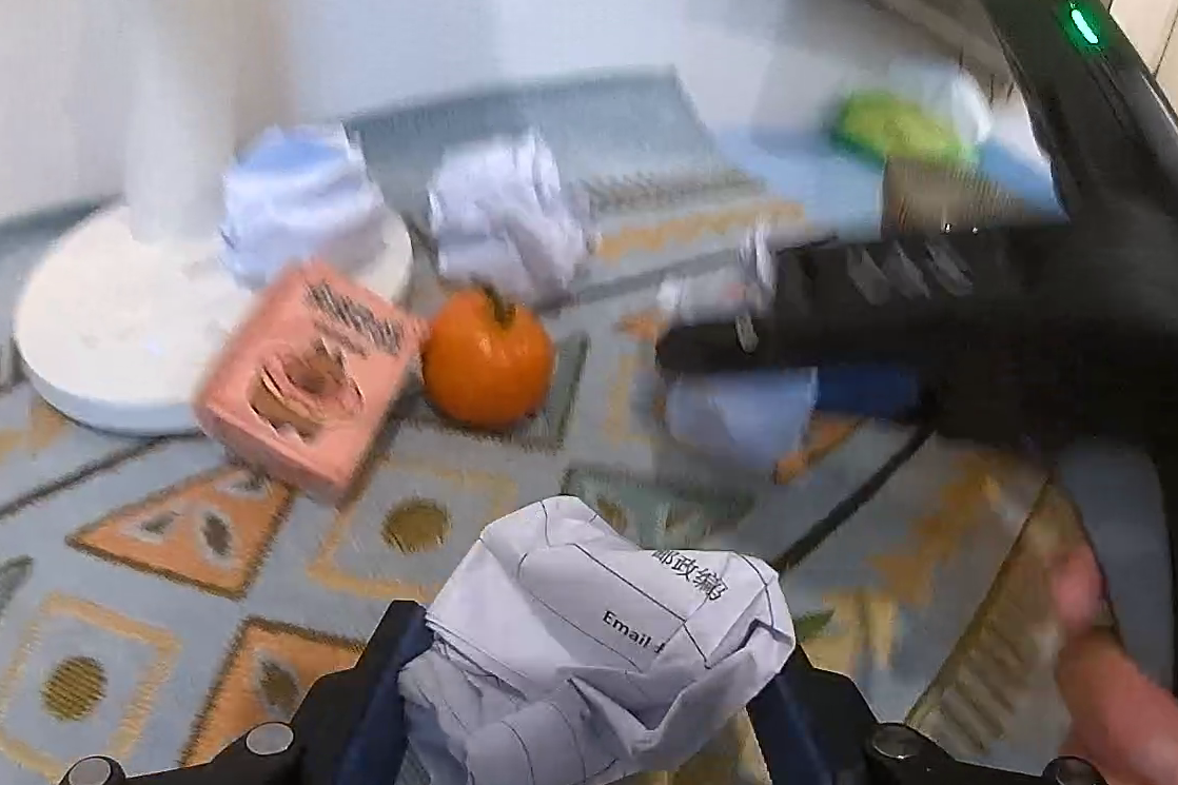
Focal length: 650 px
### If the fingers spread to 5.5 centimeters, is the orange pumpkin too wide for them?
nope

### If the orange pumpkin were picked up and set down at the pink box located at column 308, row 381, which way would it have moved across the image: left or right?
left

